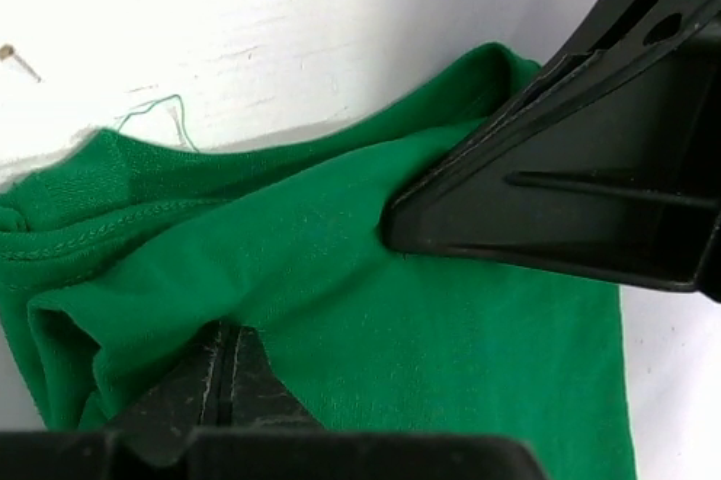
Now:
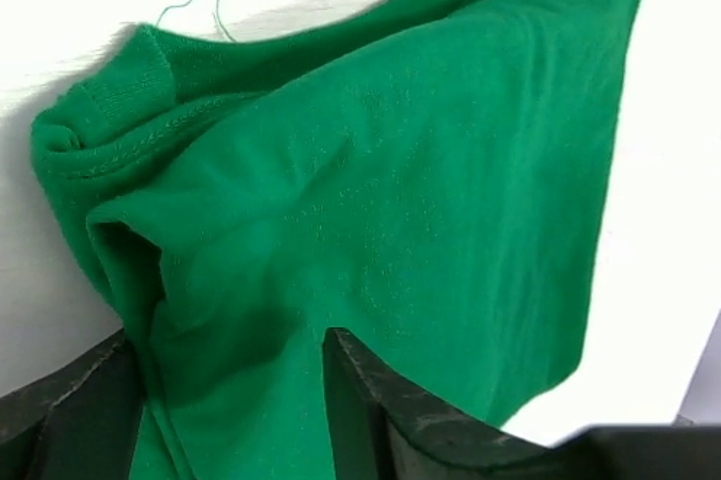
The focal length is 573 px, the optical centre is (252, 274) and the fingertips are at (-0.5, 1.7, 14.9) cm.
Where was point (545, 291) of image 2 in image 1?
[567, 456]
